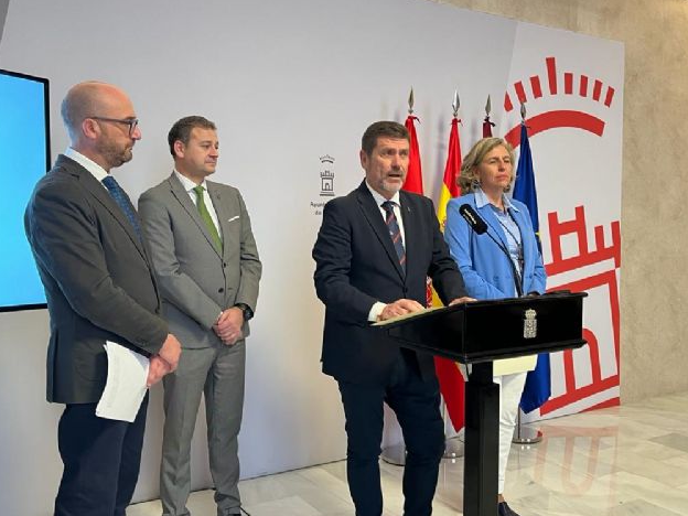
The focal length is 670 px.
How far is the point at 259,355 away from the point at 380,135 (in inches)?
65.8

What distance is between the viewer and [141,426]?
7.02 feet

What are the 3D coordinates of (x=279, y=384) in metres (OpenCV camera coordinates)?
(-0.37, 0.72, 3.78)

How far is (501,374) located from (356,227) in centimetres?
93

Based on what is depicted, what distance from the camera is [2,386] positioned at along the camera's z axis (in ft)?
9.90

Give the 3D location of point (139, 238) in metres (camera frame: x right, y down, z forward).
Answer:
(-0.64, -0.06, 2.09)

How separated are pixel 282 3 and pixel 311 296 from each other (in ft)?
5.42

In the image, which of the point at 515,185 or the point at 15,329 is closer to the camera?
the point at 15,329

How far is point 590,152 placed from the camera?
16.5 ft

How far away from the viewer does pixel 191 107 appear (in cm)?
346

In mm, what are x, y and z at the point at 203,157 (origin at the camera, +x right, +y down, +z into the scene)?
(-612, -439, 2903)

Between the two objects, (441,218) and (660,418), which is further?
(660,418)

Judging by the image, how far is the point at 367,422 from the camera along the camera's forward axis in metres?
2.51

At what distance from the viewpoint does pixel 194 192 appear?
2947 mm

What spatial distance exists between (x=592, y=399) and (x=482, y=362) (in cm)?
377

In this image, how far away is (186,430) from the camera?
2840 mm

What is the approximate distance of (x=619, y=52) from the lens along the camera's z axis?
5.20 meters

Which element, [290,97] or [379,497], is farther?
[290,97]

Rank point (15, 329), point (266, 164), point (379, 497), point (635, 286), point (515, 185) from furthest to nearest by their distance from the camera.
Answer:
point (635, 286) > point (515, 185) > point (266, 164) > point (15, 329) > point (379, 497)

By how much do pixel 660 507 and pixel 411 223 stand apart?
1.94 metres

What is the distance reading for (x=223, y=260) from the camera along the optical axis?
292 cm

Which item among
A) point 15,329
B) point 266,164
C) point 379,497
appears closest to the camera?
point 379,497

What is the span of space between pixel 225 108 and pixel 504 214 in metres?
1.57
